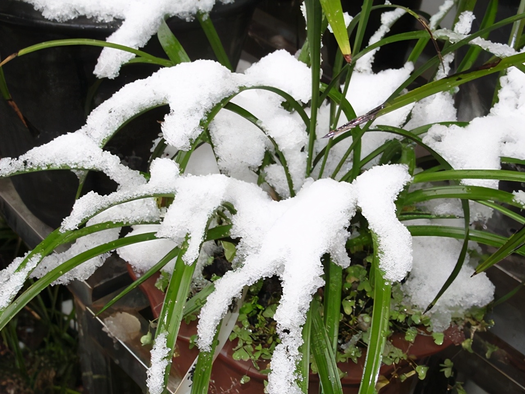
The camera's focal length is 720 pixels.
**Question:** camera to the long narrow leaf @ x=459, y=258 distance pls
Answer in centimetres. Roughly is fine.
**Answer:** It's about 58 cm away.

**Question:** Tell me the distance from the viewpoint to the point at x=285, y=65. Answer in centimetres. Roughly is fine.
**Answer:** It's roughly 68 cm from the lens.

**Question:** Of the point at x=196, y=40 and the point at x=189, y=118, which is a longer way from the camera?
**Answer:** I think the point at x=196, y=40.

